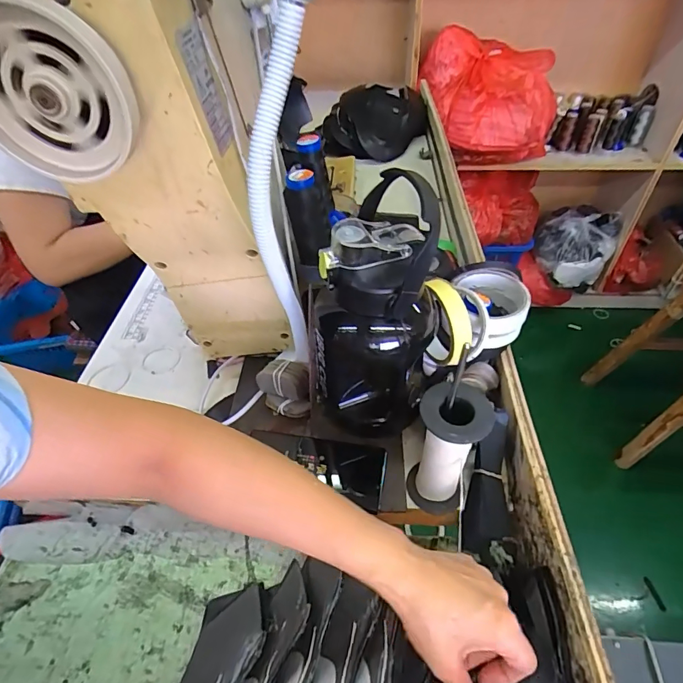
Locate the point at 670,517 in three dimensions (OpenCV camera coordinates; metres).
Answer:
(0.933, 0.500, 1.228)

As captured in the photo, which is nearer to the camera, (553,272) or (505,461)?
(505,461)

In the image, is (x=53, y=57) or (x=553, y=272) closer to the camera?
(x=53, y=57)

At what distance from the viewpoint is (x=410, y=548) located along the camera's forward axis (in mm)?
319

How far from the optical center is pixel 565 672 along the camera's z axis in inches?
12.55

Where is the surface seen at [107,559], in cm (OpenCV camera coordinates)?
(-24.1, 22.5, 44.5)

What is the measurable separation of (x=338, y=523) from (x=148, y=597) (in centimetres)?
24.7

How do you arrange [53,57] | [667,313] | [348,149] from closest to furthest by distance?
[53,57], [348,149], [667,313]

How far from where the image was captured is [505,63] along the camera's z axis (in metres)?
1.370

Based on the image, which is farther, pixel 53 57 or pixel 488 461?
pixel 488 461

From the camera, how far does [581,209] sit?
1.683m

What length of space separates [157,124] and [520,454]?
0.432m

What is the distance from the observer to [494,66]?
1.366 m

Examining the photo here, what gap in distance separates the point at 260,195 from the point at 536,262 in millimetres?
1629

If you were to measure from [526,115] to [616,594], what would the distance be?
137.5 cm

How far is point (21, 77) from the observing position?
0.293m

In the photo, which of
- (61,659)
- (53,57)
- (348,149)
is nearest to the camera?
(53,57)

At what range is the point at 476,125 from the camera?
1.280 meters

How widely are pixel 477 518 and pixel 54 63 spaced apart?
19.73 inches

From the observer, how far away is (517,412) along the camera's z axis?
1.436 feet

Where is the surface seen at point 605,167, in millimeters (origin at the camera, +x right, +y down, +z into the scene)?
(890, -587, 1457)

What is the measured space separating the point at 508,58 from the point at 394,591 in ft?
5.237

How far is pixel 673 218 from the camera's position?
176.5 centimetres
